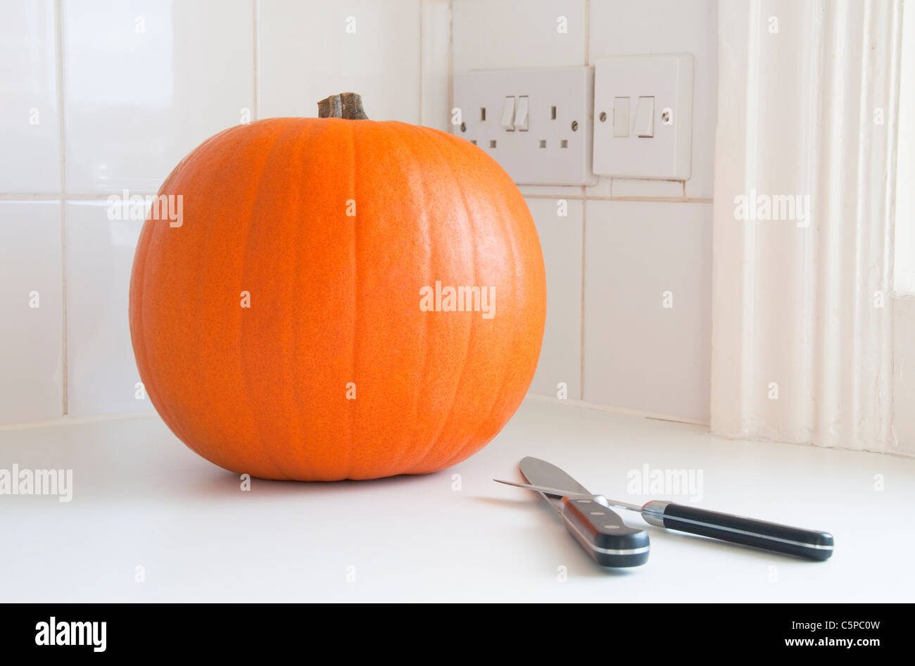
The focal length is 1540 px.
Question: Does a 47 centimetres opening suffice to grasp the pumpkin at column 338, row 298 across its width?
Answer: Yes.

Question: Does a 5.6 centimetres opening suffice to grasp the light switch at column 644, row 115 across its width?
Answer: No.

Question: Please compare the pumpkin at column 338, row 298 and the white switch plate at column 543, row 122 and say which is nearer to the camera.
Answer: The pumpkin.

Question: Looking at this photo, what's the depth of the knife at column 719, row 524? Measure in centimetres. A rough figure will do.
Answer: 81 centimetres.

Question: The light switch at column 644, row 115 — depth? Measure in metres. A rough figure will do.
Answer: 1.07 metres.

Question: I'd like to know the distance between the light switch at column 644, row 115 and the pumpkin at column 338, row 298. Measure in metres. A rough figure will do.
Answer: 0.32 metres.

